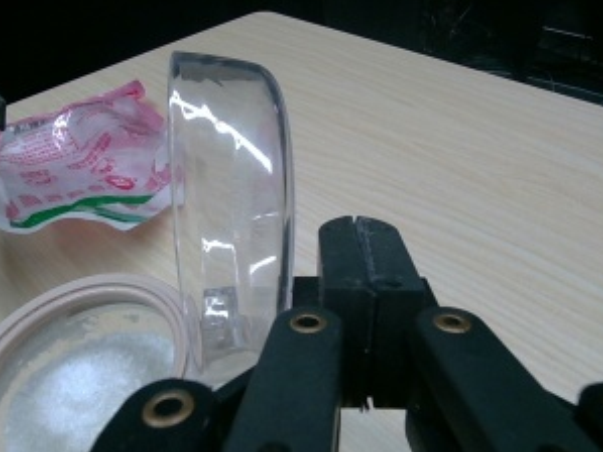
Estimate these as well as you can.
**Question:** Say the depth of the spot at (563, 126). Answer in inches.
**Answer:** About 15.3 in

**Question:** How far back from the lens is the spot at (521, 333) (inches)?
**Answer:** About 9.5 in

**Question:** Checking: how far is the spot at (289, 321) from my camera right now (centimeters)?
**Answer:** About 7.4 cm

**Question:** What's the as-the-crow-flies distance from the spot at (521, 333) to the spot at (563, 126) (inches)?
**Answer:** About 9.5 in

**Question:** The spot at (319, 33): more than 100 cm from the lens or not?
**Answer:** No

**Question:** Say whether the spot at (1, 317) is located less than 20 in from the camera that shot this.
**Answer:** Yes

